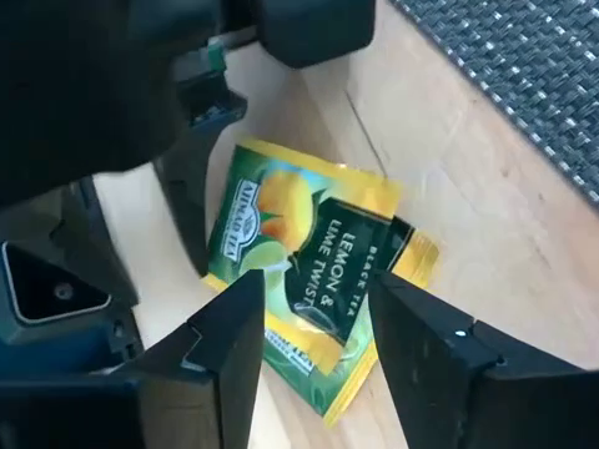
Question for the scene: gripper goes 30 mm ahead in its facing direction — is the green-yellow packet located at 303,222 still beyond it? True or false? True
